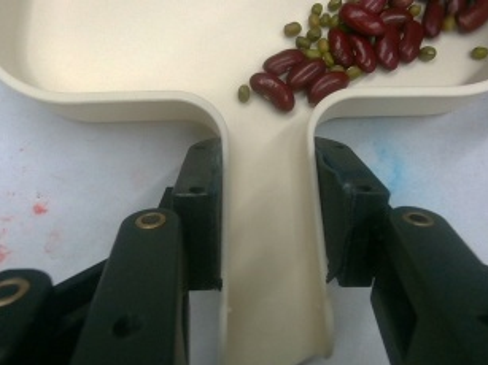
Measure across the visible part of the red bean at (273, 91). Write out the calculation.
Real span: about 1.5 cm
Endpoints: (256, 74), (291, 109)
Apparent span = sqrt((291 - 256)^2 + (109 - 74)^2) = 49 px
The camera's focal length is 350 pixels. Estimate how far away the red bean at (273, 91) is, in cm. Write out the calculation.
Depth = focal length * real span / apparent span = 350 * 1.5 / 49 = 10.7 cm
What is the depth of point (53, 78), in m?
0.110
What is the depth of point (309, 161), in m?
0.090
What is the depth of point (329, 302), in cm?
9.2
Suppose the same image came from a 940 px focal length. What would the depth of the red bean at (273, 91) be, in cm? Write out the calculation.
Depth = focal length * real span / apparent span = 940 * 1.5 / 49 = 28.8 cm
